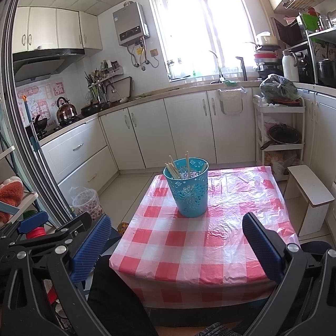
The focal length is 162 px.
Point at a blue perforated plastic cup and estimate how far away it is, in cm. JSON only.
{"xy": [187, 187], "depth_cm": 43.8}
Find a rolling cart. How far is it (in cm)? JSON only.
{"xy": [281, 110], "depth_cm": 84.8}
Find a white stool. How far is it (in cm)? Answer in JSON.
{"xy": [309, 194], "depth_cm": 62.6}
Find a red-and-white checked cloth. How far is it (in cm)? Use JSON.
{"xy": [203, 231], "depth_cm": 44.8}
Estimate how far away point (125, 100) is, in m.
1.699
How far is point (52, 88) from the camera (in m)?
1.312
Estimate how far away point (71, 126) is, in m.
1.163
